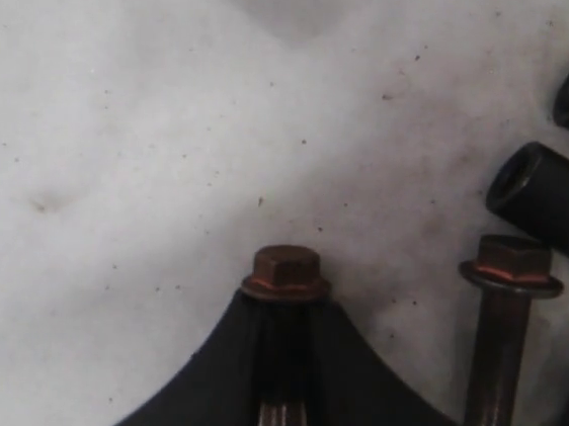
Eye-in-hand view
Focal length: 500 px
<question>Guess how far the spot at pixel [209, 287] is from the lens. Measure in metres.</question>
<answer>about 0.127m</answer>
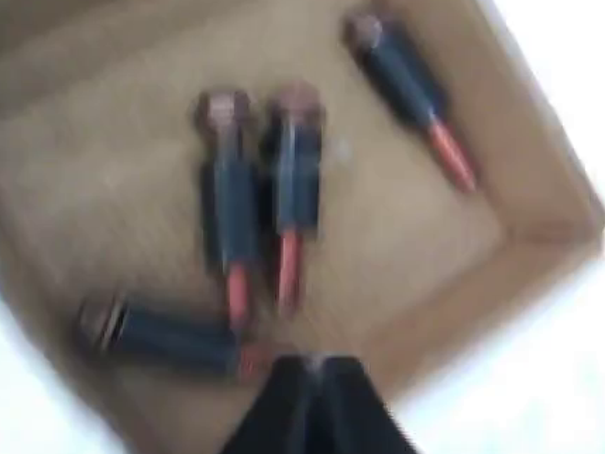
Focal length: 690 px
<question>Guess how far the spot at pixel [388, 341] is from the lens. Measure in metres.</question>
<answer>about 0.222m</answer>
